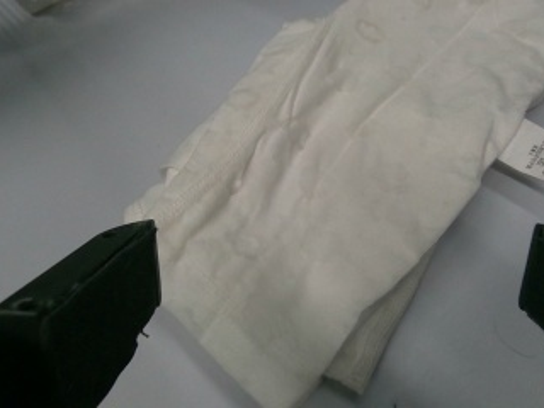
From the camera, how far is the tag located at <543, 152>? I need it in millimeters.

Depth: 145 mm.

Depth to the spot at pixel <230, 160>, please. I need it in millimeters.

It's about 175 mm away.

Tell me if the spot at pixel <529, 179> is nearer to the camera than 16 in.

Yes.

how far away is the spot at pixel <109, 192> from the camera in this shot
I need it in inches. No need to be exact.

About 9 in from the camera.

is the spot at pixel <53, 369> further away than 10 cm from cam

No.

